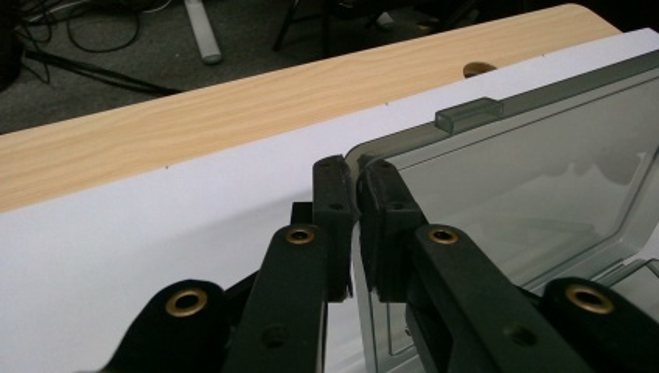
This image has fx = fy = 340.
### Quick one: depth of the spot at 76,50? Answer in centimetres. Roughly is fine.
121 centimetres.

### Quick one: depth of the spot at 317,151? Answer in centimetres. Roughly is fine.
28 centimetres.

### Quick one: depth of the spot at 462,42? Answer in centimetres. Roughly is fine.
42 centimetres.

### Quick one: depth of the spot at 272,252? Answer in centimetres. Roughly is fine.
7 centimetres.

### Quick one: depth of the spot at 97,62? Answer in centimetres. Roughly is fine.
119 centimetres.

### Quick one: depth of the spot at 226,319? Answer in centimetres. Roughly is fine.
6 centimetres.

